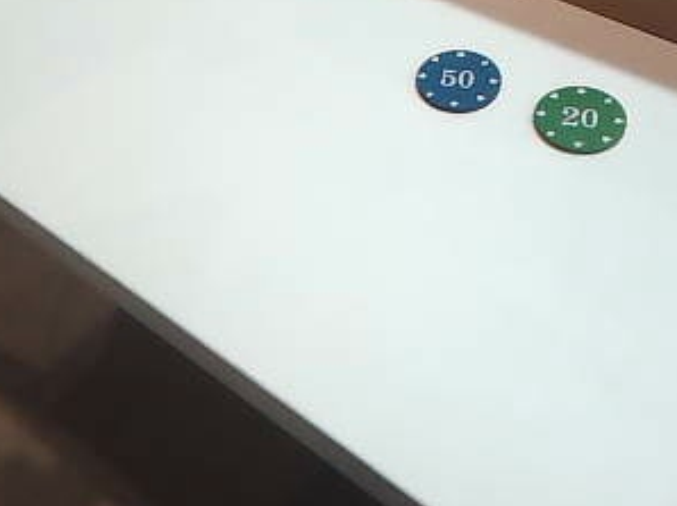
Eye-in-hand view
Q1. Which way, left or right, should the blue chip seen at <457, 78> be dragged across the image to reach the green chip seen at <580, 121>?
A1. Right

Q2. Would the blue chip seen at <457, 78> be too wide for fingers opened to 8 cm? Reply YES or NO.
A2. NO

